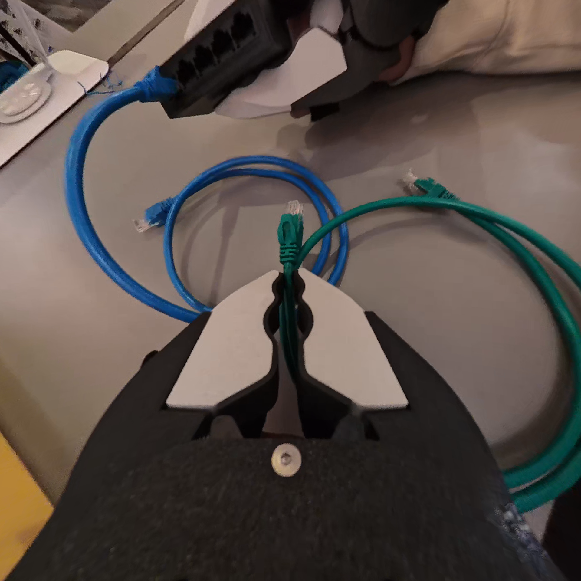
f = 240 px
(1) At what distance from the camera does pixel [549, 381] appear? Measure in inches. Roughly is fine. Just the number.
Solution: 5
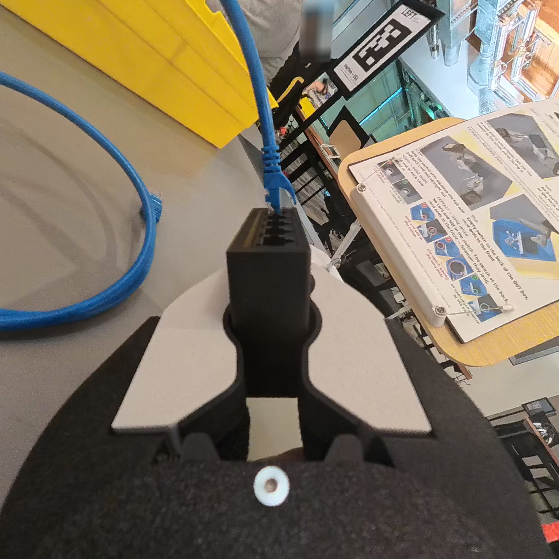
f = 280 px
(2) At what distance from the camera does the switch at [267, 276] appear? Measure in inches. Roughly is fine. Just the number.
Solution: 3
